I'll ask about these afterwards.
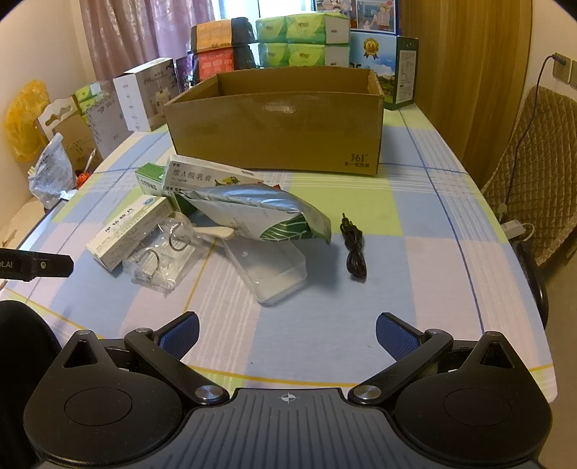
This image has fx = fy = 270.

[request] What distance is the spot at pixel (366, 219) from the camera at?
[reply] ~32.9 cm
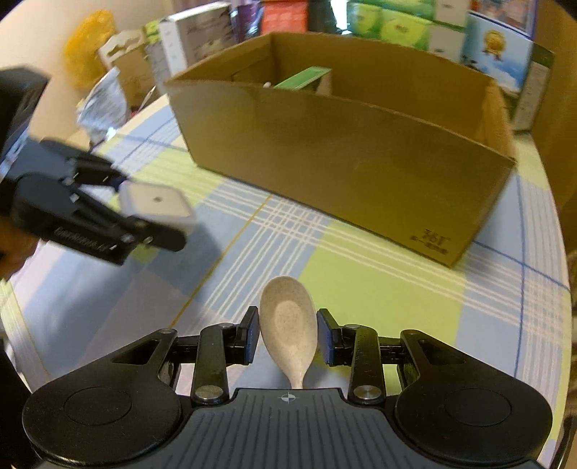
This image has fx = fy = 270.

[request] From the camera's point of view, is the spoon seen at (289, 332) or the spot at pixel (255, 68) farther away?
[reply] The spot at pixel (255, 68)
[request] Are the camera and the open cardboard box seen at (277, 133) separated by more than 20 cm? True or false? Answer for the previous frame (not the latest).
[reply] True
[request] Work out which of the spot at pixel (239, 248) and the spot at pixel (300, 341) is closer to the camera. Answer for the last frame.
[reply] The spot at pixel (300, 341)
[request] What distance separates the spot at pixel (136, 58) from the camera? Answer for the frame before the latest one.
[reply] ~124.0 cm
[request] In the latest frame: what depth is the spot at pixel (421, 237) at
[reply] ~21.8 cm
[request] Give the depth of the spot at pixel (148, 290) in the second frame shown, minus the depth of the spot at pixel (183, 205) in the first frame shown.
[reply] -10.3 cm
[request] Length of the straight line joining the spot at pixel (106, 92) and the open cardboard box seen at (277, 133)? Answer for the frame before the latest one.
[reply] ~144.6 cm
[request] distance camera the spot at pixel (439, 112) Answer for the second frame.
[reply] ~29.1 cm
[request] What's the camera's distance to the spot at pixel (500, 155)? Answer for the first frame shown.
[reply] ~76.7 cm
